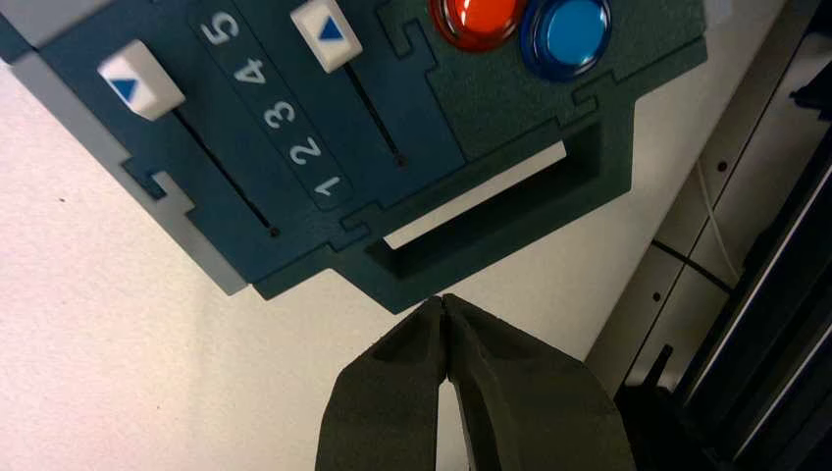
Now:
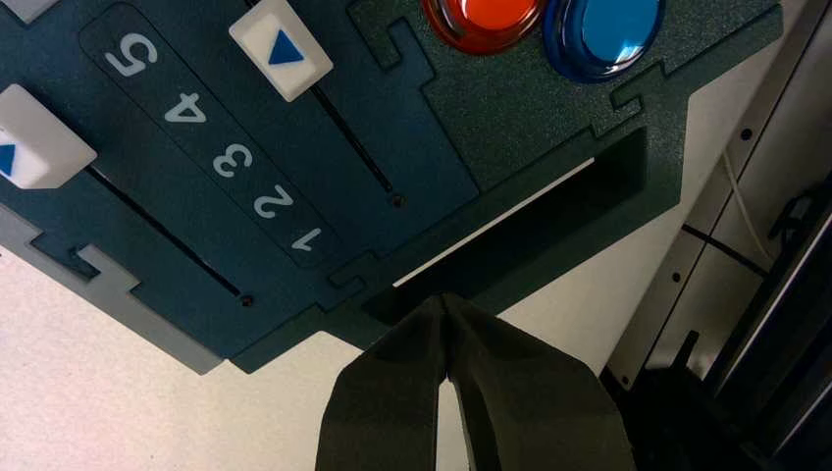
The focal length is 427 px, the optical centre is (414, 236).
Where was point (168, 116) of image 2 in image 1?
[238, 75]
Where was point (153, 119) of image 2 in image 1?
[227, 77]
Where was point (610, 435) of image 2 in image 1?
on the gripper
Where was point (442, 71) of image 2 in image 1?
[442, 62]
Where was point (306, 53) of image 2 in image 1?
[346, 36]
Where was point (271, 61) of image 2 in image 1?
[319, 40]
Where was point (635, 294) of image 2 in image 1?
[610, 298]
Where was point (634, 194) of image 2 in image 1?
[592, 179]
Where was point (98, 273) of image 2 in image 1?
[165, 195]
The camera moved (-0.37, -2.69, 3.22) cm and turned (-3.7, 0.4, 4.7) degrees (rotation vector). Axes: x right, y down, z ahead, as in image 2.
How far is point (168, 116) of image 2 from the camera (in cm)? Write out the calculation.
Match in image 1: (238, 75)
Lens distortion: small
Corrected for the turn = (238, 75) rotated by (3.7, -0.4, -4.7) degrees = (216, 58)
Parallax in y = 58 − 116 = -58 px
Pixels from centre = 58 − 236 = -178 px
Depth = (focal length × move down − pixels from centre × move ahead) ÷ parallax = (427 × (-2.69) − (-178) × 3.22) ÷ (-58) = (-1148.63 − (-573.16)) ÷ (-58) = -575.47 ÷ (-58) = 9.9 cm
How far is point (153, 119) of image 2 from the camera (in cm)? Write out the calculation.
Match in image 1: (227, 77)
Lens distortion: small
Corrected for the turn = (227, 77) rotated by (3.7, -0.4, -4.7) degrees = (205, 61)
Parallax in y = 61 − 119 = -58 px
Pixels from centre = 61 − 236 = -175 px
Depth = (focal length × move down − pixels from centre × move ahead) ÷ parallax = (427 × (-2.69) − (-175) × 3.22) ÷ (-58) = (-1148.63 − (-563.5)) ÷ (-58) = -585.13 ÷ (-58) = 10.1 cm
